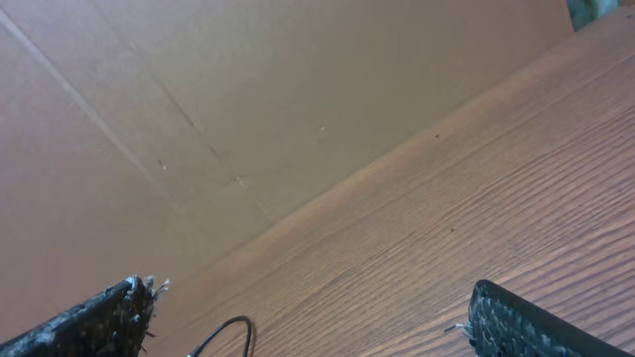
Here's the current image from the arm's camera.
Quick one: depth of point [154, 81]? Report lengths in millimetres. Approximately 562 mm
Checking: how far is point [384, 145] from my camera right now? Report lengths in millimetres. Approximately 626 mm
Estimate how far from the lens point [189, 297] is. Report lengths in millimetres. Approximately 628 mm
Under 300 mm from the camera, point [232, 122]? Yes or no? No
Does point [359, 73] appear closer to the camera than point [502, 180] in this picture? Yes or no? No
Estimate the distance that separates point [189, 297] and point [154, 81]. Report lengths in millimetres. Approximately 410 mm
